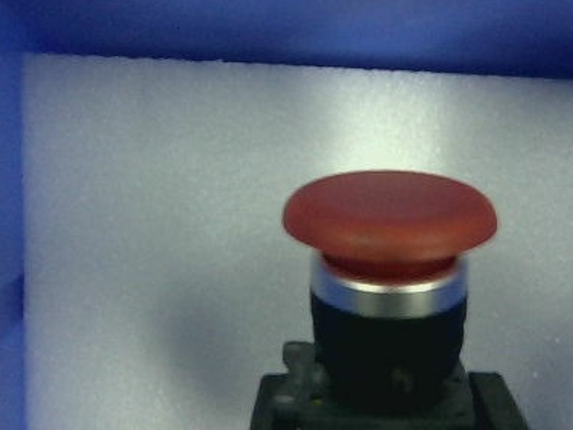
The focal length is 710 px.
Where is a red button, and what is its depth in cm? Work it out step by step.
Position in the image: (380, 224)
Opposite edges: (284, 225), (496, 225)
Size in the image = 496 - 284 = 212 px
Actual size ≈ 4.1 cm
Distance from the camera = focal length * actual size / size in the image = 710 * 4.1 / 212 = 13.7 cm
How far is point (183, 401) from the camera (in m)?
0.176
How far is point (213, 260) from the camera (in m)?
0.172
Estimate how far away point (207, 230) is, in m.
0.172
